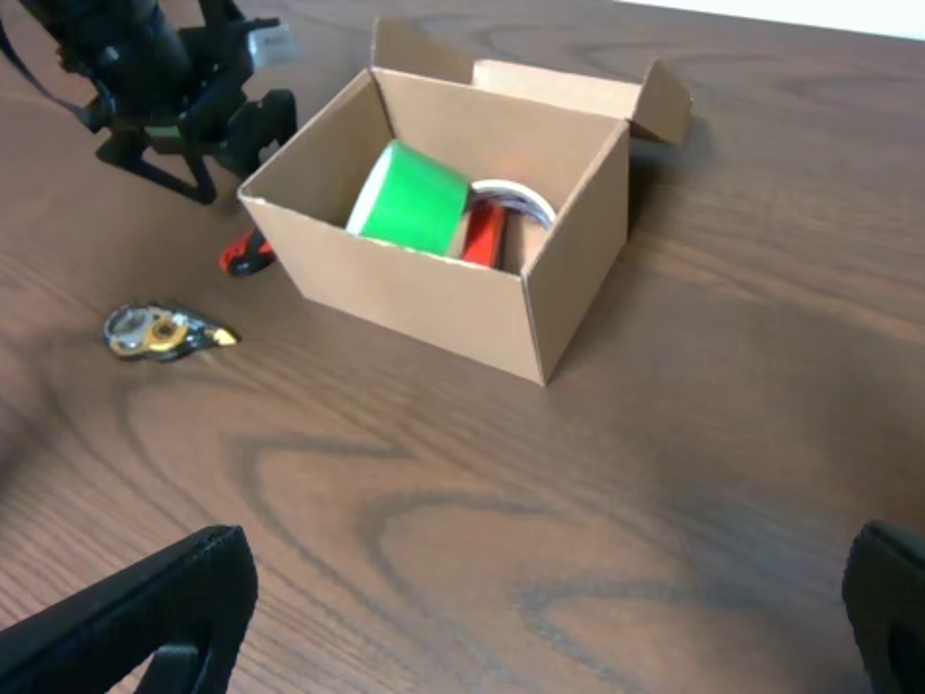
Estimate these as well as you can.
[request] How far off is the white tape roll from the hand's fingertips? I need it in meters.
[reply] 0.339 m.
